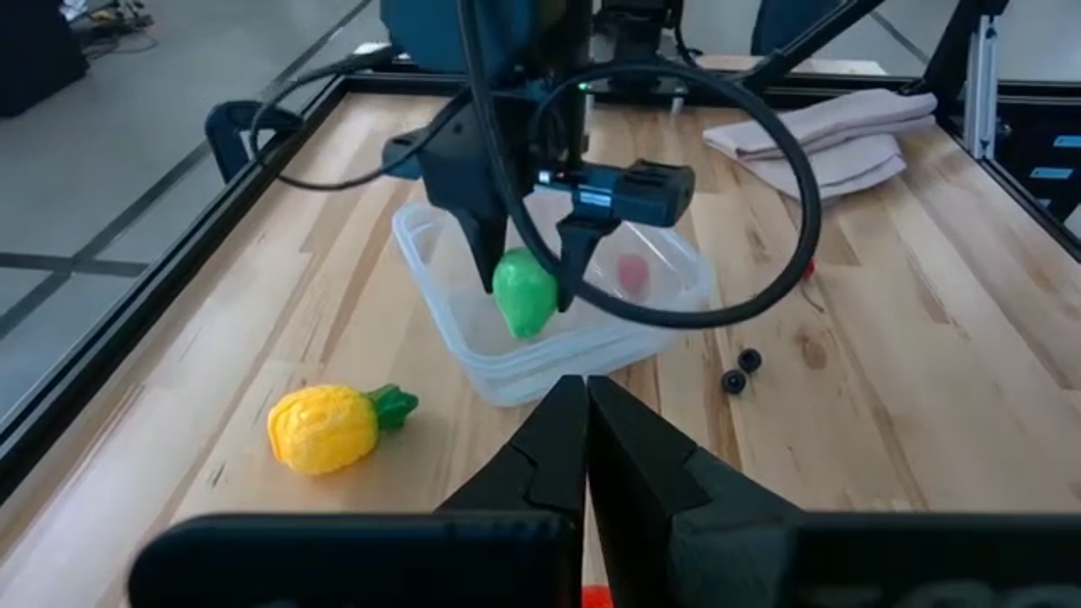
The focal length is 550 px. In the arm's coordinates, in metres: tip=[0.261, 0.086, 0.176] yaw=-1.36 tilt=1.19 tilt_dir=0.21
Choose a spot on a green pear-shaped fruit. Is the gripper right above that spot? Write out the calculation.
Green pear-shaped fruit: at (526, 293)
Going straight down, the gripper lands: below the picture
Error right in the picture ≈ -0.022 m
Error up in the picture ≈ 0.175 m
Picture right, in the arm's axes = (cos(yaw), sin(yaw)) = (cos(-1.36), sin(-1.36)) = (0.209, -0.978)
Picture up, in the arm's axes = (-sin(yaw), cos(yaw)) = (0.978, 0.209)
Move = error right × picture right + error up × picture up = -0.022 × (0.209, -0.978) + 0.175 × (0.978, 0.209) = (0.167, 0.058) m
Goal = tip + move = (0.261, 0.086) + (0.167, 0.058) = (0.428, 0.144) m
Length of the move = √(0.167² + 0.058²) = 0.177 m
Lined up (within 0.02 m)? 0.177 ≥ 0.02, so no
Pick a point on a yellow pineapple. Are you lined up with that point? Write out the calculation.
Yellow pineapple: at (330, 428)
Going straight down, the gripper lands: below the picture
Error right in the picture ≈ -0.126 m
Error up in the picture ≈ 0.106 m
Picture right, in the arm's axes = (cos(yaw), sin(yaw)) = (cos(-1.36), sin(-1.36)) = (0.209, -0.978)
Picture up, in the arm's axes = (-sin(yaw), cos(yaw)) = (0.978, 0.209)
Move = error right × picture right + error up × picture up = -0.126 × (0.209, -0.978) + 0.106 × (0.978, 0.209) = (0.077, 0.145) m
Goal = tip + move = (0.261, 0.086) + (0.077, 0.145) = (0.338, 0.231) m
Length of the move = √(0.077² + 0.145²) = 0.164 m
Lined up (within 0.02 m)? 0.164 ≥ 0.02, so no
